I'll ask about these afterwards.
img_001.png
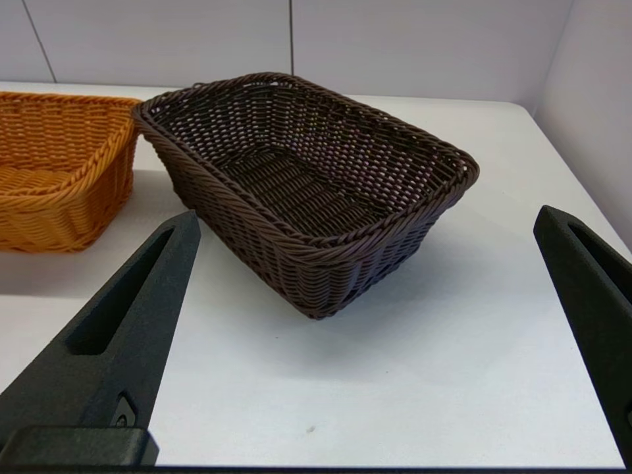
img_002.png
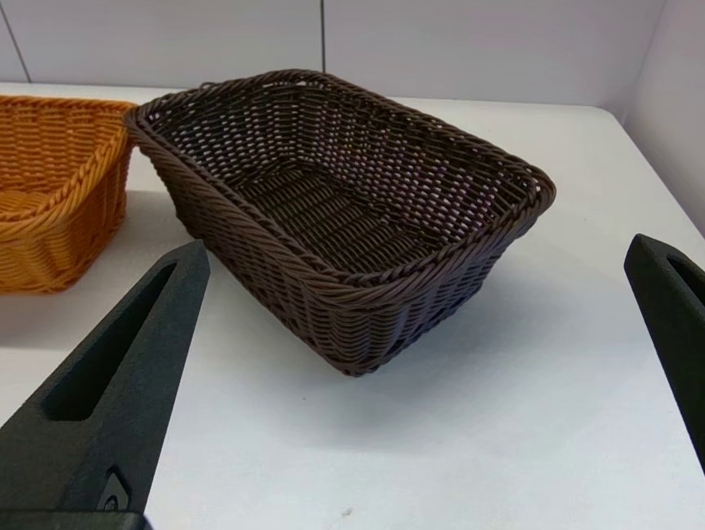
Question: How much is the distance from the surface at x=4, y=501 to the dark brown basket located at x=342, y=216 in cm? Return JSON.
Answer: {"result_cm": 39.1}

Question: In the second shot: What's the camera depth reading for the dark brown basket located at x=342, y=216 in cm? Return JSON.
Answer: {"result_cm": 44.8}

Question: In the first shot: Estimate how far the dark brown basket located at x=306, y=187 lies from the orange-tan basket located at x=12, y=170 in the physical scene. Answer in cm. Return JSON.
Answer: {"result_cm": 33.7}

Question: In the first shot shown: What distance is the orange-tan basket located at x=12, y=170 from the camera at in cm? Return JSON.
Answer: {"result_cm": 48.9}

